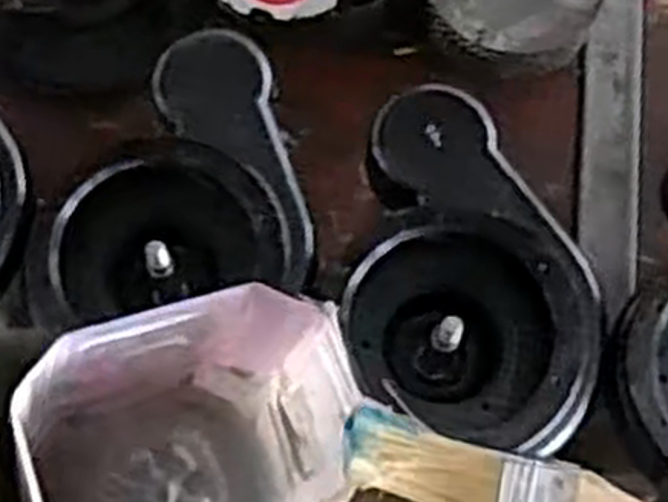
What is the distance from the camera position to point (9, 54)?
719 millimetres

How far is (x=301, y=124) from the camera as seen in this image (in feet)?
2.368

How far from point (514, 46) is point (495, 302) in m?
0.244

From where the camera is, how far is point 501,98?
27.90 inches

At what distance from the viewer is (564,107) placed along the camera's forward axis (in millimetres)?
714

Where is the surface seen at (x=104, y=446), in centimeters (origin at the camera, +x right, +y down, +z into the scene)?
(-7.8, 6.7, 40.7)

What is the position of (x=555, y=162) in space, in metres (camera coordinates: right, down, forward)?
(0.130, -0.052, 0.709)

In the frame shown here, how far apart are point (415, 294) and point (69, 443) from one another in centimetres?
18.2

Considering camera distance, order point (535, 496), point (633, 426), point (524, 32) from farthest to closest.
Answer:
point (524, 32)
point (633, 426)
point (535, 496)

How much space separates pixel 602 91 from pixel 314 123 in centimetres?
17.4

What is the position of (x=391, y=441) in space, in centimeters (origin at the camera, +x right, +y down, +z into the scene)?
(1.5, 5.1, 32.5)

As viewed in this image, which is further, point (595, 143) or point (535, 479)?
point (595, 143)

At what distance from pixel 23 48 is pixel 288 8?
165 millimetres

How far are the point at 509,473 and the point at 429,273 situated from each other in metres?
0.206

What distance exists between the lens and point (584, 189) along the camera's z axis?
0.706 m

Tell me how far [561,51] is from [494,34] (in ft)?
0.134

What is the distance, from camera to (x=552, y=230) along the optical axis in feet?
1.678

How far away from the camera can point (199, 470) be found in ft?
1.346

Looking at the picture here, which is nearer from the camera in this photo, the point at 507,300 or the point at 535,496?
the point at 535,496

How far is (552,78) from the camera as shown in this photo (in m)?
0.713

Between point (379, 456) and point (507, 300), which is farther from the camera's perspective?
point (507, 300)

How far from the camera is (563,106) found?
71.5 centimetres

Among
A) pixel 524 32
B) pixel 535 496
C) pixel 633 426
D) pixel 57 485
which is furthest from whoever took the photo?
pixel 524 32
